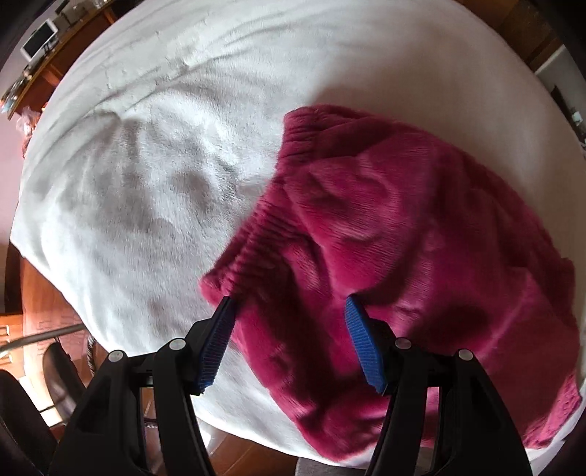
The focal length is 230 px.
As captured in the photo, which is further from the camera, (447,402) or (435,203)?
(435,203)

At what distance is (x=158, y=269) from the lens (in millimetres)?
179

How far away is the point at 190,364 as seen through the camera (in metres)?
0.066

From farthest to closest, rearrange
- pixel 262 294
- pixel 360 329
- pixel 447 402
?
pixel 262 294
pixel 360 329
pixel 447 402

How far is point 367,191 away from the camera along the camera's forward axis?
0.349ft

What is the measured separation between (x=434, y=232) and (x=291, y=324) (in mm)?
99

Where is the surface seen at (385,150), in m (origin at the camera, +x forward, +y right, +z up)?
(0.107, 0.050, 0.048)

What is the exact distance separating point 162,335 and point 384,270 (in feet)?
0.631

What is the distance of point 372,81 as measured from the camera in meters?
0.175

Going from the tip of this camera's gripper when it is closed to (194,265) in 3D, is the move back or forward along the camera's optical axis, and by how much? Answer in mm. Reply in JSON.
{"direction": "forward", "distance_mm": 51}

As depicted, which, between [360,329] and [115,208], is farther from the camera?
[115,208]

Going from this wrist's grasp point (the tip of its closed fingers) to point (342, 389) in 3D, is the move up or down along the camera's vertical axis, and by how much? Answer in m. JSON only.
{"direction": "down", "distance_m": 0.063}

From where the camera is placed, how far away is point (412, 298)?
11.2 cm

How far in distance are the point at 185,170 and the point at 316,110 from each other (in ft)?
0.424

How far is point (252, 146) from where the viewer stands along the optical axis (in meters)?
0.187

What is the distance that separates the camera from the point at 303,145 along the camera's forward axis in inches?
4.82

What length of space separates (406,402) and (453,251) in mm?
93

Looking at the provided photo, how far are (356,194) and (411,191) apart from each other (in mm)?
30

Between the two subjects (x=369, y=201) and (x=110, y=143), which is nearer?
(x=369, y=201)

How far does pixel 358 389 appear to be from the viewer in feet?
0.388

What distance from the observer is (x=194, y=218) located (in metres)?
0.186

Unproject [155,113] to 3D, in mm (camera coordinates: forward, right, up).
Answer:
(190, -151, 141)

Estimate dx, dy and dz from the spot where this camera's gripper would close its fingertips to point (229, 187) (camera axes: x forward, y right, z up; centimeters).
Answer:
(5.8, -5.3, 8.0)

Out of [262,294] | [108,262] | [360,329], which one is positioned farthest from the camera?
[108,262]

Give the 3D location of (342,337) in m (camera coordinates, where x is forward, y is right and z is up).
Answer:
(0.131, 0.032, -0.061)

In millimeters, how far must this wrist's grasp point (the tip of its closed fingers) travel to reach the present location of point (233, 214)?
92

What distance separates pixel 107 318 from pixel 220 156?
0.684ft
